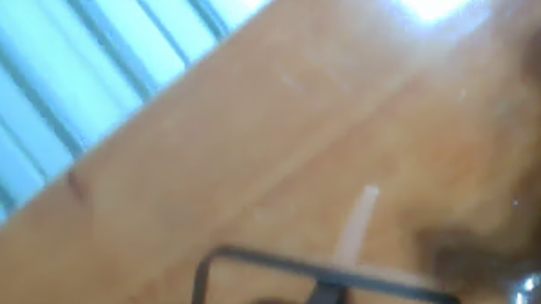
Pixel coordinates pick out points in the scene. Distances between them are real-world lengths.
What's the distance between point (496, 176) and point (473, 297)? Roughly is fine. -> 6 cm
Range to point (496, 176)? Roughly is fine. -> 35 cm
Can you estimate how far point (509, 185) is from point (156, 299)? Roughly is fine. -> 18 cm
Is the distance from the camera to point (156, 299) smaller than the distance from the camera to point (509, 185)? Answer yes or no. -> no
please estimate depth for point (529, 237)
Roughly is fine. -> 35 cm
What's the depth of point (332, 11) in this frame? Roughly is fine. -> 36 cm
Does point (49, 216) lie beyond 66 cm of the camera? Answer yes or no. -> no
